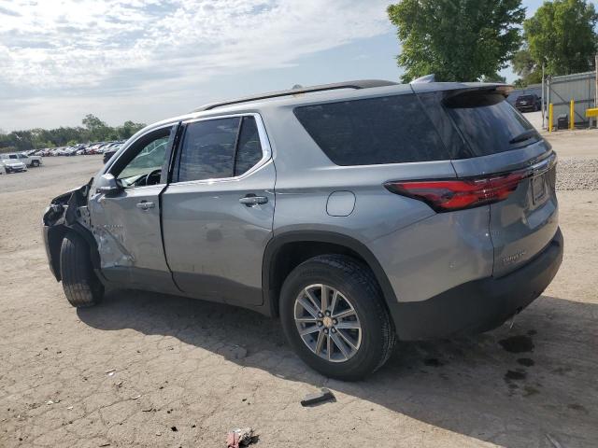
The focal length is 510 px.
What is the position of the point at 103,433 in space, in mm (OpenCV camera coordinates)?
(-1202, 1288, 3119)

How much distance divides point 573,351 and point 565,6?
47593 mm

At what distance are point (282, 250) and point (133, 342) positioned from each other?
6.06 feet

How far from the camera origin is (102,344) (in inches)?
174

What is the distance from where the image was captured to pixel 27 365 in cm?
416

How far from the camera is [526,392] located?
305cm

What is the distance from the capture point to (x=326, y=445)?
2.77 metres

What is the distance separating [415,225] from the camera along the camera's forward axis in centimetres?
280

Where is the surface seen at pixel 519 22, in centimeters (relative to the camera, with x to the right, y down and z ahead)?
(1234, -1124, 2836)

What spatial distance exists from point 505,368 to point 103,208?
3.70 metres

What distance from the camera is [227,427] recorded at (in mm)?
3045

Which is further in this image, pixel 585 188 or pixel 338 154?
pixel 585 188

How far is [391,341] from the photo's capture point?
315cm

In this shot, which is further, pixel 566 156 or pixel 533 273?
pixel 566 156

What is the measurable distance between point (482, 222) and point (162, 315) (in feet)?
10.9

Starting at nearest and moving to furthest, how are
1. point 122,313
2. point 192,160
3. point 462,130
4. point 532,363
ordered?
1. point 462,130
2. point 532,363
3. point 192,160
4. point 122,313

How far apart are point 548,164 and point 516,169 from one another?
552 mm

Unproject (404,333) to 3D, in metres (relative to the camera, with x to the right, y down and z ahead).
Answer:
(0.62, 0.65, 3.01)

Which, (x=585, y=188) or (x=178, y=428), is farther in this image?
(x=585, y=188)

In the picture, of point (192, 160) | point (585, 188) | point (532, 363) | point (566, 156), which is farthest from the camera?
point (566, 156)

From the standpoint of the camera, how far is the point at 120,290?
19.5 feet

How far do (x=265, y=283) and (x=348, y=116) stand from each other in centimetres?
129

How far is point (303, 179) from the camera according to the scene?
128 inches
